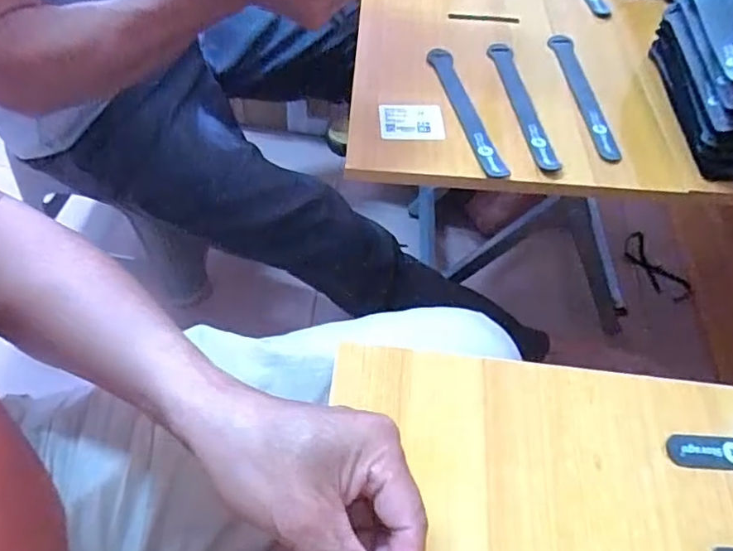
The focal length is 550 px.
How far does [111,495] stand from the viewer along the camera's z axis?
34.6 cm

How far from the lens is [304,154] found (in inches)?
48.66

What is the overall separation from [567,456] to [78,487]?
30.3 cm

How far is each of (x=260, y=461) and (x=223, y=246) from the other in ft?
1.753

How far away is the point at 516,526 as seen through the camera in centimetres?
31.8

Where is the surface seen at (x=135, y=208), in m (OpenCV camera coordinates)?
(-0.305, -0.088, 0.712)

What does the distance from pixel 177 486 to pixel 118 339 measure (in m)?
0.131

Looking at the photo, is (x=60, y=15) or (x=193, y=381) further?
(x=60, y=15)

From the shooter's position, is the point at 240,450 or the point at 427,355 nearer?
the point at 240,450

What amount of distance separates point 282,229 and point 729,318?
32.61 inches

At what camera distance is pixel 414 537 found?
0.254 meters

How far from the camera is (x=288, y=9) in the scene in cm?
45.9

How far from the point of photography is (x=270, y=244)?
2.459 feet

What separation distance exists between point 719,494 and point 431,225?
0.842 m

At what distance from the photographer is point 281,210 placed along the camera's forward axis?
733 millimetres

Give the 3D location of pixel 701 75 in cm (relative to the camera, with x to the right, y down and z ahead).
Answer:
(30.0, -17.9, 50.7)

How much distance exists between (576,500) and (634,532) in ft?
0.110

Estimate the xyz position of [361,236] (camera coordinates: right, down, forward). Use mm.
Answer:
(-10, -55, 783)

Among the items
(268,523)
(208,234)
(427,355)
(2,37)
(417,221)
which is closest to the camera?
(268,523)

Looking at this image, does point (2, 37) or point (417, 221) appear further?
point (417, 221)

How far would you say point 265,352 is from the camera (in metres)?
0.400

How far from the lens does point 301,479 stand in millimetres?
246

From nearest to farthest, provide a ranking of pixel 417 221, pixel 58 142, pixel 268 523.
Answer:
1. pixel 268 523
2. pixel 58 142
3. pixel 417 221
